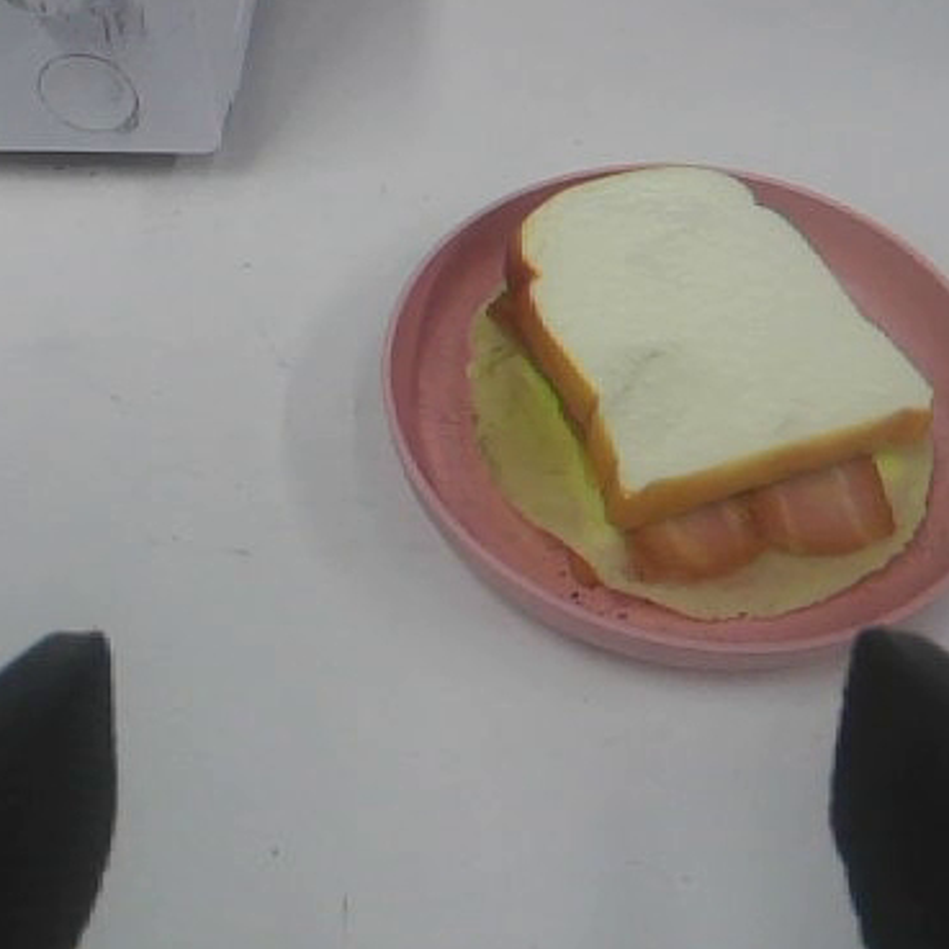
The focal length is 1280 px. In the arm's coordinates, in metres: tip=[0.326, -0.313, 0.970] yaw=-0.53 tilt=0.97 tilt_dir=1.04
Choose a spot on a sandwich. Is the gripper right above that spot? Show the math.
Sandwich: pixel (711, 351)
Going straight down, the gripper lands: below the picture
Gap right in the picture ≈ 0.080 m
Gap up in the picture ≈ 0.202 m
Picture right, in the arm's axes = (cos(yaw), sin(yaw)) = (cos(-0.53), sin(-0.53)) = (0.863, -0.506)
Picture up, in the arm's axes = (-sin(yaw), cos(yaw)) = (0.506, 0.863)
Move = gap right × picture right + gap up × picture up = 0.080 × (0.863, -0.506) + 0.202 × (0.506, 0.863) = (0.171, 0.134) m
Goal = tip + move = (0.326, -0.313) + (0.171, 0.134) = (0.497, -0.179) m
Length of the move = √(0.171² + 0.134²) = 0.217 m
Lined up (within 0.02 m)? 0.217 ≥ 0.02, so no
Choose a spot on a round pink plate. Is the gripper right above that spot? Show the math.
Round pink plate: pixel (430, 389)
Going straight down, the gripper lands: below the picture
Gap right in the picture ≈ -0.010 m
Gap up in the picture ≈ 0.215 m
Picture right, in the arm's axes = (cos(yaw), sin(yaw)) = (cos(-0.53), sin(-0.53)) = (0.863, -0.506)
Picture up, in the arm's axes = (-sin(yaw), cos(yaw)) = (0.506, 0.863)
Move = gap right × picture right + gap up × picture up = -0.010 × (0.863, -0.506) + 0.215 × (0.506, 0.863) = (0.100, 0.191) m
Goal = tip + move = (0.326, -0.313) + (0.100, 0.191) = (0.426, -0.122) m
Length of the move = √(0.100² + 0.191²) = 0.216 m
Lined up (within 0.02 m)? 0.216 ≥ 0.02, so no
